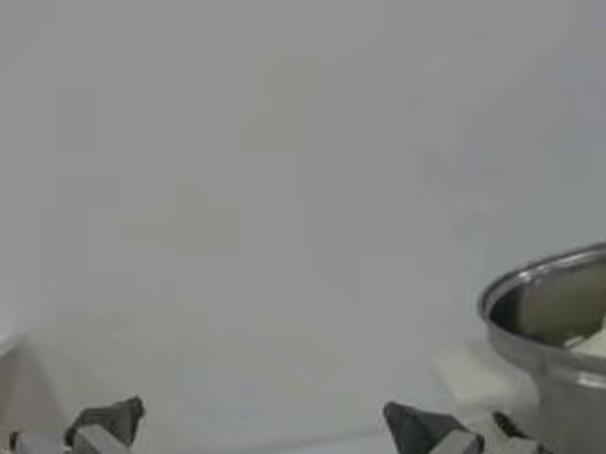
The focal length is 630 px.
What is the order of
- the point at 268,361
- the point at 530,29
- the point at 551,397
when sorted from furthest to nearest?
the point at 268,361 → the point at 530,29 → the point at 551,397

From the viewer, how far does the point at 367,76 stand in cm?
69.7

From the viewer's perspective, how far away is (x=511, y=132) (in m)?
0.697

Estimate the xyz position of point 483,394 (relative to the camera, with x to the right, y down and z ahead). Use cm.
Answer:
(10.6, 9.9, 37.6)

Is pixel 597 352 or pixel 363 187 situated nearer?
pixel 597 352

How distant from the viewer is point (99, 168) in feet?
2.348

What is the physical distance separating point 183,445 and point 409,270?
0.348 meters

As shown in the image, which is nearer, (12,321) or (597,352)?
(597,352)

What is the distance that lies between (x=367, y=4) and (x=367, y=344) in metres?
0.376

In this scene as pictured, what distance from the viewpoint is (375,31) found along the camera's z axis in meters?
0.692

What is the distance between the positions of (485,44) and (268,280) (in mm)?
345

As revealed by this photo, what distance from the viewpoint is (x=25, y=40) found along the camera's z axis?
0.701 metres

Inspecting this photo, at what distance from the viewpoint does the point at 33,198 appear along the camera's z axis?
2.369 ft

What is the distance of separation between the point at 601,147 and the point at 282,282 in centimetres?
36.9

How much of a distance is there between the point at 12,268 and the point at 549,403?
0.621 m

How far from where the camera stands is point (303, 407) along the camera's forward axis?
74.3 cm

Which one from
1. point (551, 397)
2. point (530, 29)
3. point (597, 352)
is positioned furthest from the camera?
point (530, 29)

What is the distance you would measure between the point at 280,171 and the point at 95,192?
218 millimetres

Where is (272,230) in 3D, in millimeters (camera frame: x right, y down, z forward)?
(-37, 5, 719)

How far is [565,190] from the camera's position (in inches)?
27.61

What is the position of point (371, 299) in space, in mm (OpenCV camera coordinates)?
(76, 83, 725)

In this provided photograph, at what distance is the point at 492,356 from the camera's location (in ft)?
1.352
